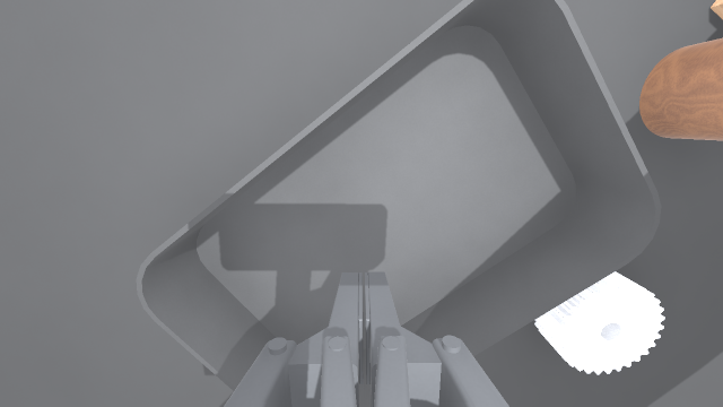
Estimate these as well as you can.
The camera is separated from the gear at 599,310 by 14.6 centimeters.
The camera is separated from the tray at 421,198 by 14.9 centimeters.
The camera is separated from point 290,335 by 16.9 centimeters.
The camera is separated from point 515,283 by 14.1 centimeters.
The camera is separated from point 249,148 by 14.4 centimeters.
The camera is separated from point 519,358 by 18.2 centimeters.
